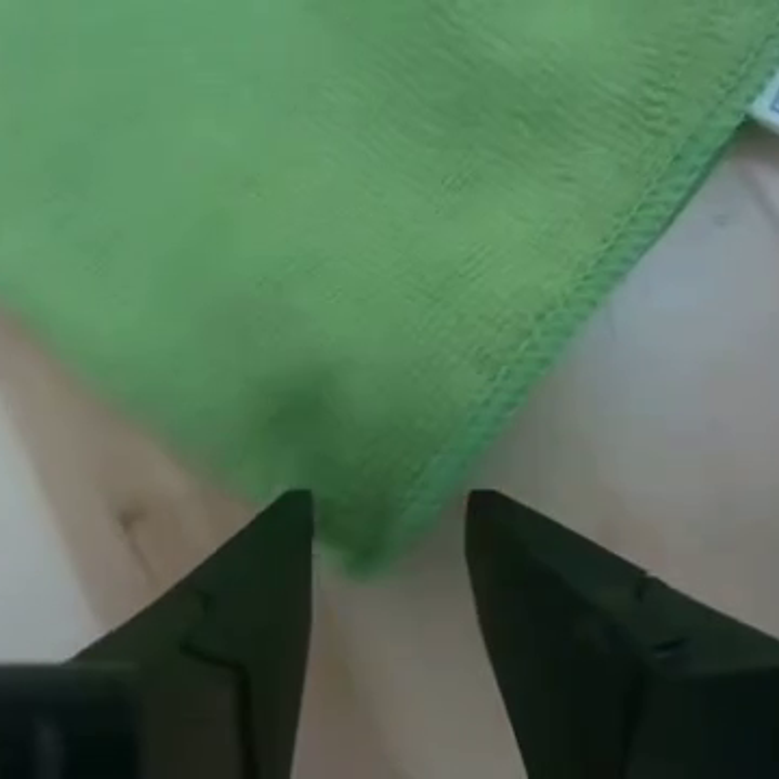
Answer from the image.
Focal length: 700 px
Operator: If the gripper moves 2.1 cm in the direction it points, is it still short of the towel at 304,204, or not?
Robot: Yes.
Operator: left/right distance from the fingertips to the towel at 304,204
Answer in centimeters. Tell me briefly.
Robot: 1.4 cm left, more or less.
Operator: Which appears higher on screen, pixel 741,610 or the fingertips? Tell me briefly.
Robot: In the frame, the fingertips appear higher than pixel 741,610.
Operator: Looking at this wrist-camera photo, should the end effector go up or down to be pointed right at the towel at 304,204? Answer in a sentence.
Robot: Move the hand up.
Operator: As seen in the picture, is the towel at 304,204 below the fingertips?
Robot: No.
